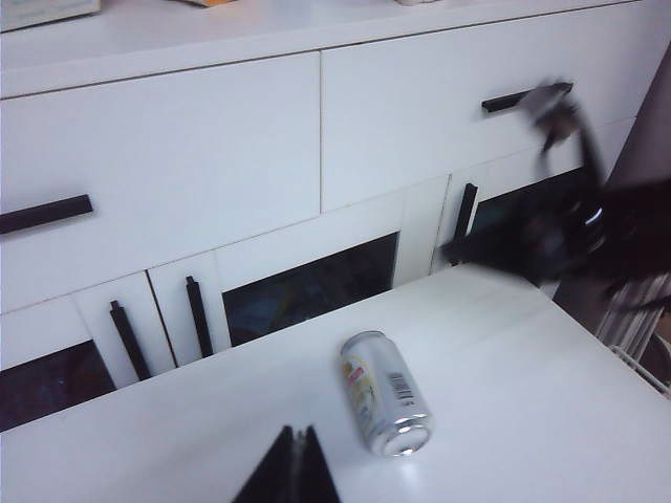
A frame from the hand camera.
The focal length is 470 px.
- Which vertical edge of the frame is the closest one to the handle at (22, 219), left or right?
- Left
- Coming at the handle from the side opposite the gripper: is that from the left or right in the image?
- Left
